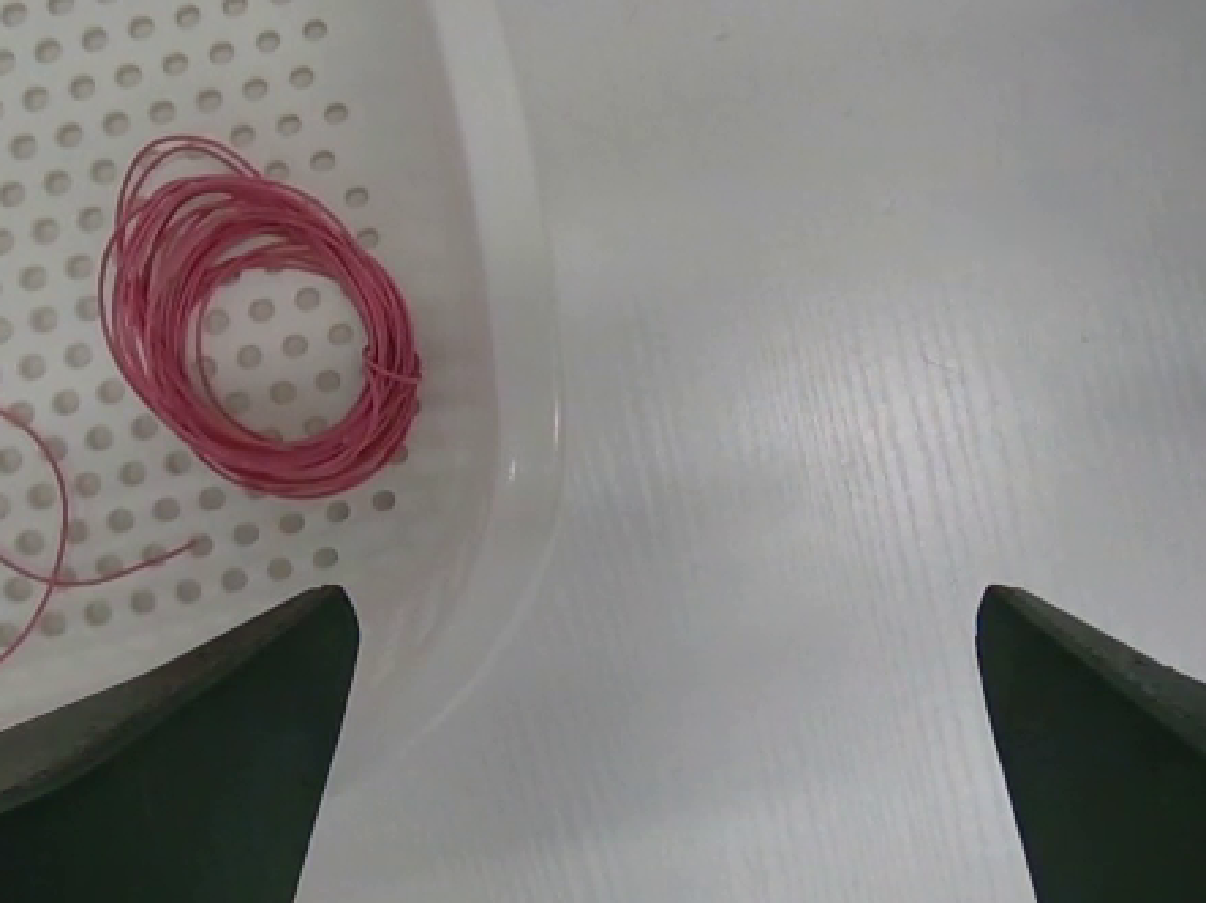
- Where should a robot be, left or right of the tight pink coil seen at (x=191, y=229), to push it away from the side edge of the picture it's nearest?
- Left
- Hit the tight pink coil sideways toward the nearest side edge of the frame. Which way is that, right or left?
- Left
